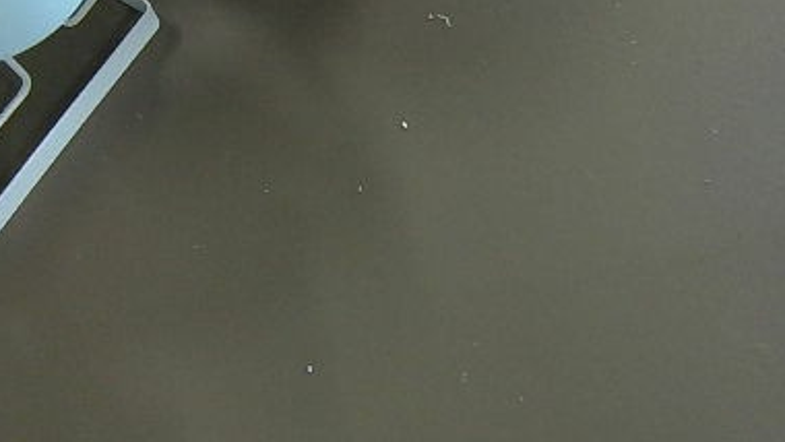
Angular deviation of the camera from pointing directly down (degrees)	20
